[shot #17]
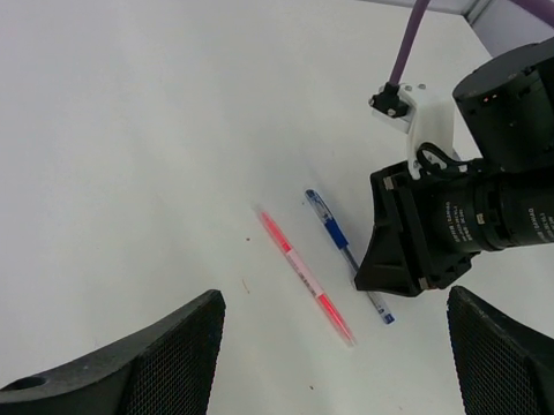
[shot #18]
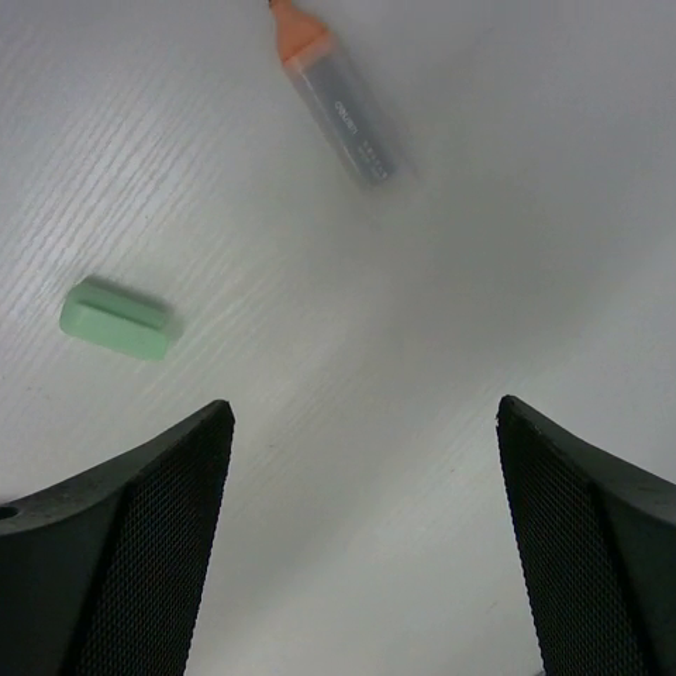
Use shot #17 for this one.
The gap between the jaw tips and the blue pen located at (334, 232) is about 289 mm.
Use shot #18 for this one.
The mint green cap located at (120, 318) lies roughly 136 mm from the fingertips.
